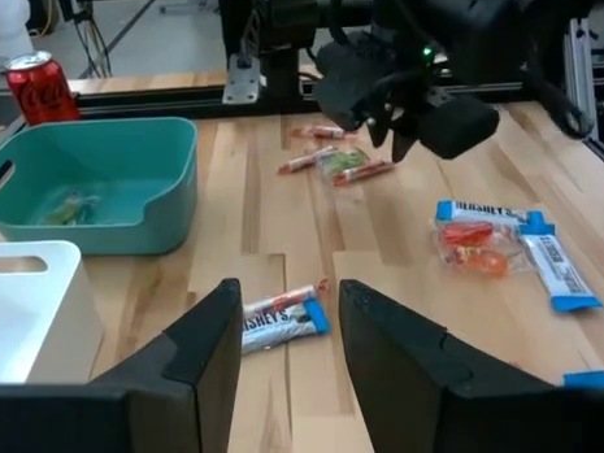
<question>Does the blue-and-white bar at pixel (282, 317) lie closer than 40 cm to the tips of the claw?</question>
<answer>yes</answer>
